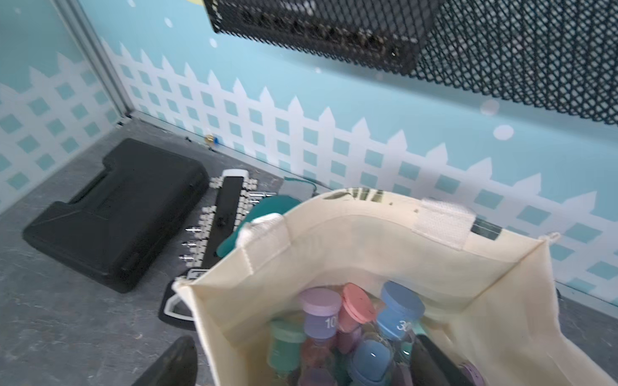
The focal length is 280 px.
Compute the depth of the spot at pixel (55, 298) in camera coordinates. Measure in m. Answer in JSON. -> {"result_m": 0.428}
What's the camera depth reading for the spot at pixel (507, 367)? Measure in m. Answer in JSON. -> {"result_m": 0.245}
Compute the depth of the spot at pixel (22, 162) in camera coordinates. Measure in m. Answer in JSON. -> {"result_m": 0.600}
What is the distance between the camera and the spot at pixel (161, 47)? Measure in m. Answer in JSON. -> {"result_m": 0.558}
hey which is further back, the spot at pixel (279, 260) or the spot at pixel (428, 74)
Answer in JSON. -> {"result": "spot at pixel (279, 260)"}
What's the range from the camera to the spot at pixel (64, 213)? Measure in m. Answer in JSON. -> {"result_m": 0.446}
